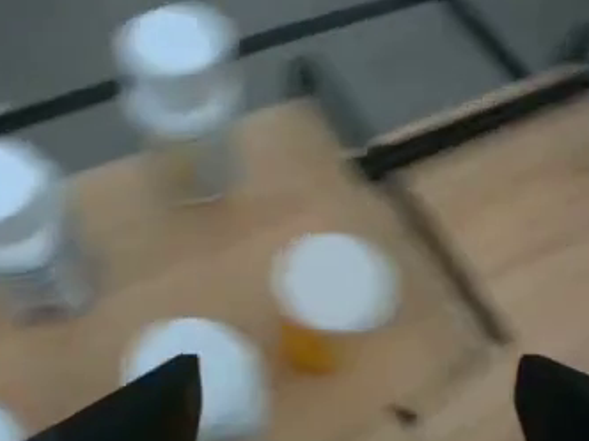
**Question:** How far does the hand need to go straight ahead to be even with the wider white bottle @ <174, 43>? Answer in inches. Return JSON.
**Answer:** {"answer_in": 6.9}

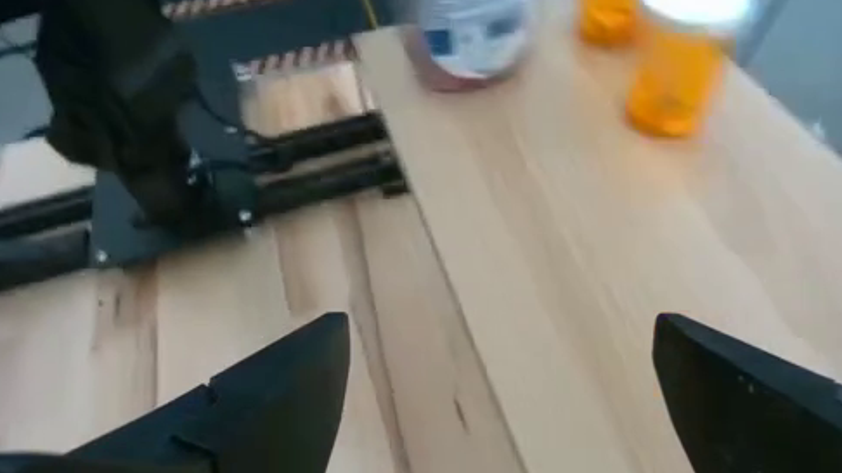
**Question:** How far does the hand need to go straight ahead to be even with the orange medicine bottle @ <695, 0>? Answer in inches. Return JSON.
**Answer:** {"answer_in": 6.2}

